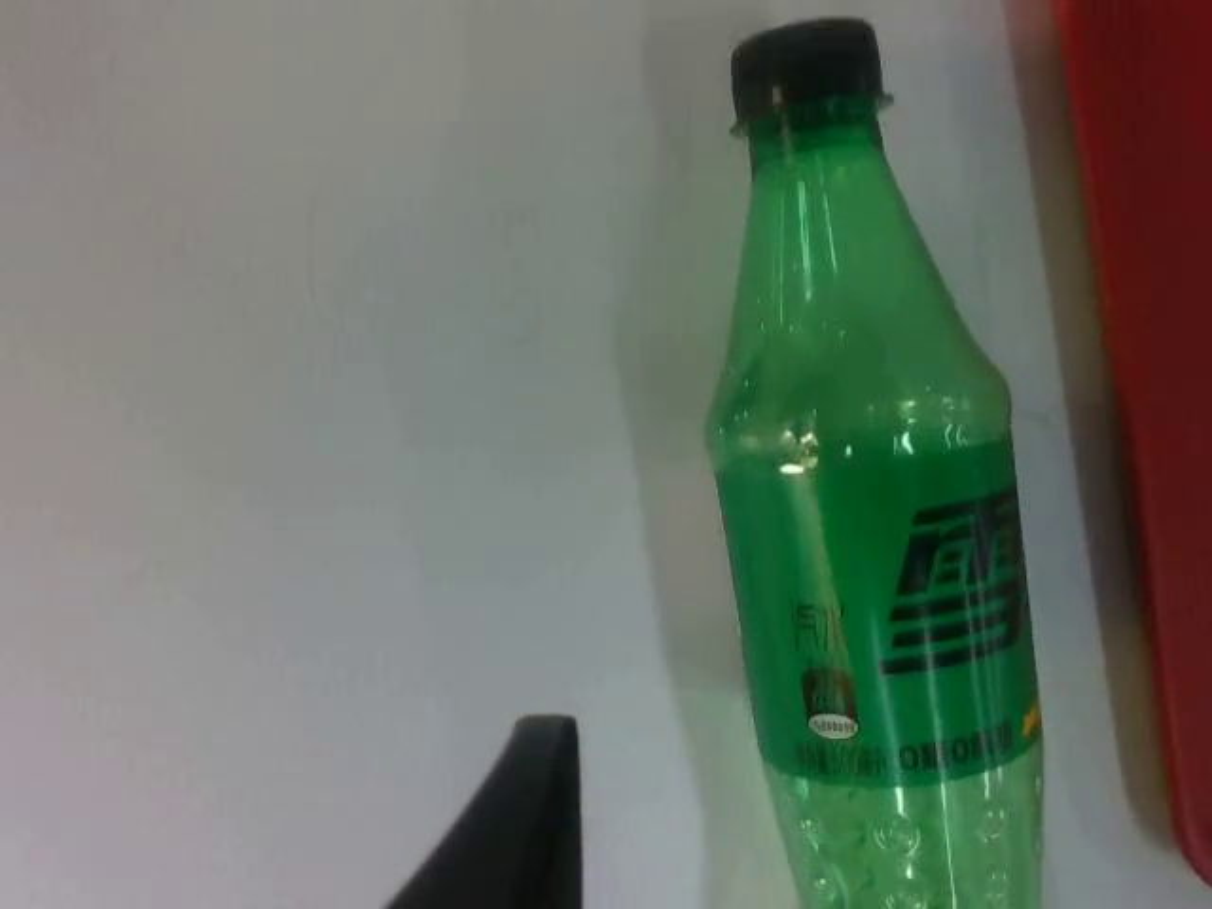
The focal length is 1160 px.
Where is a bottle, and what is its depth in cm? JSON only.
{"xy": [860, 445], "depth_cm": 20.4}
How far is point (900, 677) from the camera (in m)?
0.204
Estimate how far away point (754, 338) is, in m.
0.220
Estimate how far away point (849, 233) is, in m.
0.216
